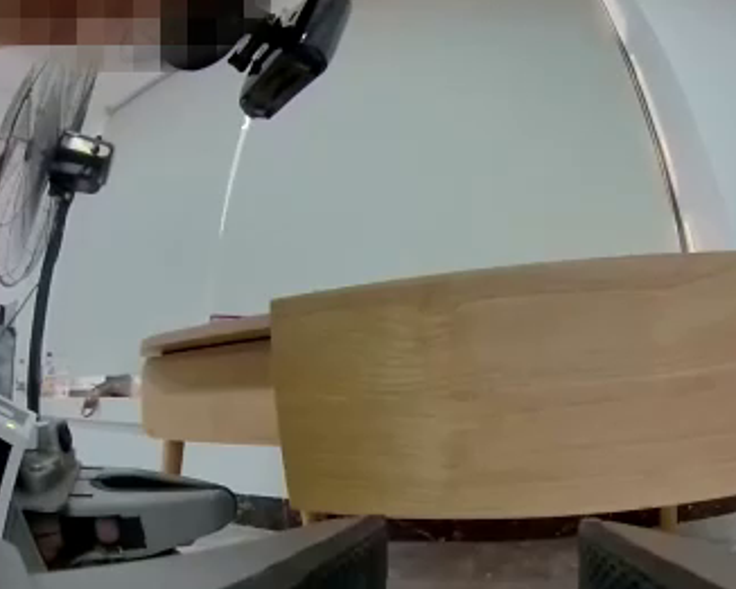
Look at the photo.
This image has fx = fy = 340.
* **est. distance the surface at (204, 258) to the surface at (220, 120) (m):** 0.80
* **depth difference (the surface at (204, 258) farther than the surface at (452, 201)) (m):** 0.37
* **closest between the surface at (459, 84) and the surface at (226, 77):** surface at (459, 84)
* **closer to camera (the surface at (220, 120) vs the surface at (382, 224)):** surface at (382, 224)
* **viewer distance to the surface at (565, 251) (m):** 0.95
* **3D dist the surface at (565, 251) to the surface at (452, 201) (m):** 0.42
